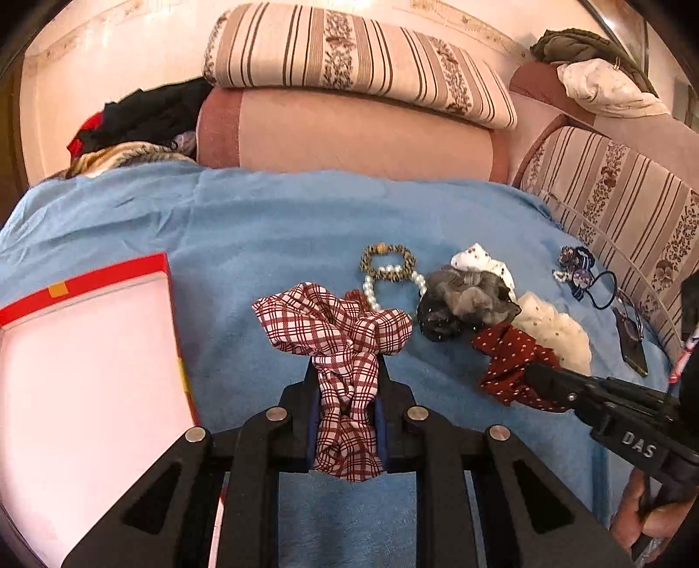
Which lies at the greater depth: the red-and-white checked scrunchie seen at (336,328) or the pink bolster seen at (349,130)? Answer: The pink bolster.
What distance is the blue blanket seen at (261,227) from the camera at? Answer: 0.301 m.
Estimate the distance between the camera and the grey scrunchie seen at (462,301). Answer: 0.188 m.
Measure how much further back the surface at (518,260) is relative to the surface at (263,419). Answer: 0.286 m.
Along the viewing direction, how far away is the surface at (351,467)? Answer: 0.086 m.
